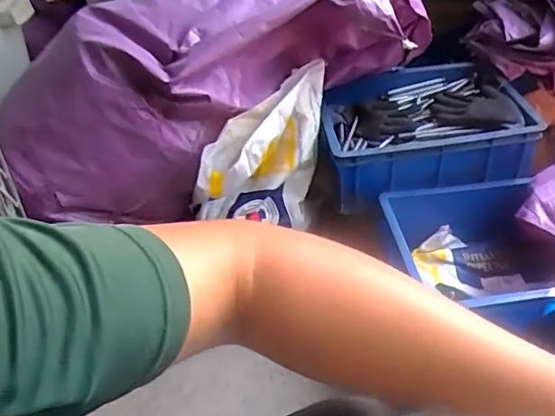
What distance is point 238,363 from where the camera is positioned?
3.655ft

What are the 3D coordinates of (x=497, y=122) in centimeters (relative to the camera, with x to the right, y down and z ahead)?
(42.2, -16.4, 107.4)

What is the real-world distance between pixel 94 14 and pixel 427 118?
65.4cm

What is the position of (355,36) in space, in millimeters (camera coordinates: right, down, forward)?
(145, -319, 1065)

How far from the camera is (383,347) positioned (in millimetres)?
385

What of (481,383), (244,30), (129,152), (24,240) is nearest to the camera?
(24,240)

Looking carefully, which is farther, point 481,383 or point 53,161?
point 53,161

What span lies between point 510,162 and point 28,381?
3.224 ft

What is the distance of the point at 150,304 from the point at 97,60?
0.72 m

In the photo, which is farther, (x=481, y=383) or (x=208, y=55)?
(x=208, y=55)

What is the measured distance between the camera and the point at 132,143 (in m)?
0.98

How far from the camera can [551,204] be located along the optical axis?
0.96 m

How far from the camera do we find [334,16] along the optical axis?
92.6 cm

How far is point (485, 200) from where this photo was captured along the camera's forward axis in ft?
3.58

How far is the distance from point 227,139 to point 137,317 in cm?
70.8

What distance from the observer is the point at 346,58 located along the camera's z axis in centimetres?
112.6

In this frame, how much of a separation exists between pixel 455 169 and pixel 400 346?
738 millimetres

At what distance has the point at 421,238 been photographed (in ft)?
3.65

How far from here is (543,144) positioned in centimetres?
128.9

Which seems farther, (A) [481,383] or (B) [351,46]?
(B) [351,46]

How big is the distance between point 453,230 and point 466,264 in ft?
0.23

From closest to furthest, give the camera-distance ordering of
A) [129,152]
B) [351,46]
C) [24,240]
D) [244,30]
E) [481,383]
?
[24,240]
[481,383]
[244,30]
[129,152]
[351,46]

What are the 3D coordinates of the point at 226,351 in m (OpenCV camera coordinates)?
(-0.099, 0.278, 1.115)
